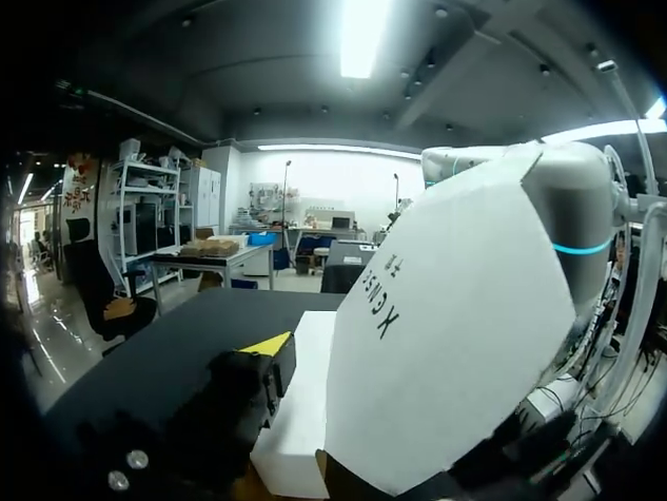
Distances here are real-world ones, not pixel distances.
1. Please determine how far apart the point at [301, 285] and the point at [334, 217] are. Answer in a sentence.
The direct distance between the point at [301, 285] and the point at [334, 217] works out to 1.8 m.
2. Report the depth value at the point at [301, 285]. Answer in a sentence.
The camera depth at the point at [301, 285] is 3.2 m.
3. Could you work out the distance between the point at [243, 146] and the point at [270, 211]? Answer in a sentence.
The distance separating the point at [243, 146] and the point at [270, 211] is roughly 1.6 m.
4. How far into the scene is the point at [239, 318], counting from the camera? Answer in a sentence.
Relative to the camera, the point at [239, 318] sits at a depth of 0.5 m.
